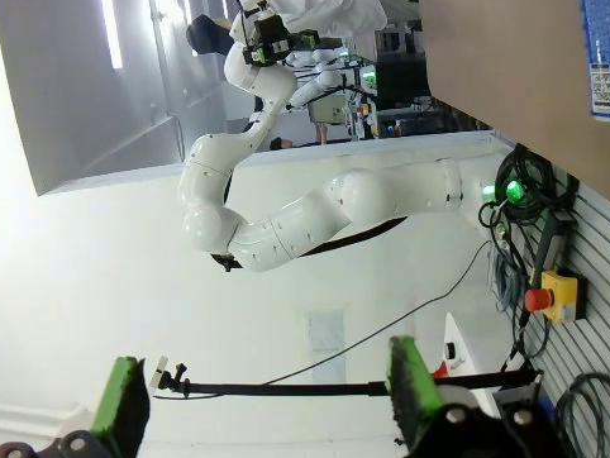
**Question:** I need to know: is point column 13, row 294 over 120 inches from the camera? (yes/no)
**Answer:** no

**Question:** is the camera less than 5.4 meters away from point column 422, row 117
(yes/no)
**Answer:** yes

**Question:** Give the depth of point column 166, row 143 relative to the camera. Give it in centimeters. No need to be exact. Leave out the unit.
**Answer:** 351

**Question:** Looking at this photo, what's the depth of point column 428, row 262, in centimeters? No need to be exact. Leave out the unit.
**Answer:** 210

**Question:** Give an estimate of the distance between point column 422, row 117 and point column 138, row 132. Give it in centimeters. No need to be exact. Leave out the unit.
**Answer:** 215

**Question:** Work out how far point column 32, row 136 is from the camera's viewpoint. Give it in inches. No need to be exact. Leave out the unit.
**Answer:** 74

